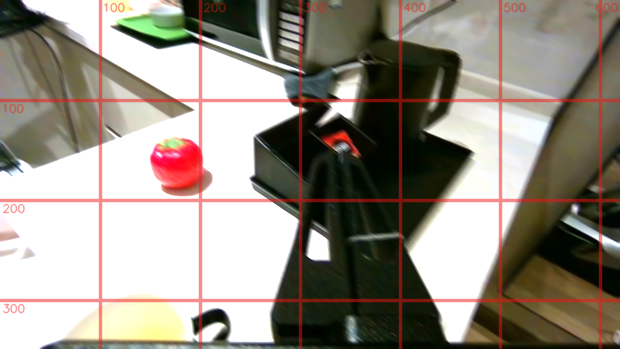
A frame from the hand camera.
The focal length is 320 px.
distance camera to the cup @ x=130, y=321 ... 0.24m
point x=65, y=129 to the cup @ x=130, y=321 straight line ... 1.68m
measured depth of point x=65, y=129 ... 1.51m
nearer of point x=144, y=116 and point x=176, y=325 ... Point x=176, y=325
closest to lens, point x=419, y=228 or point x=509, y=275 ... Point x=419, y=228
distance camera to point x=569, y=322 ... 1.22m
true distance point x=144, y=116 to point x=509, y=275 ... 1.30m
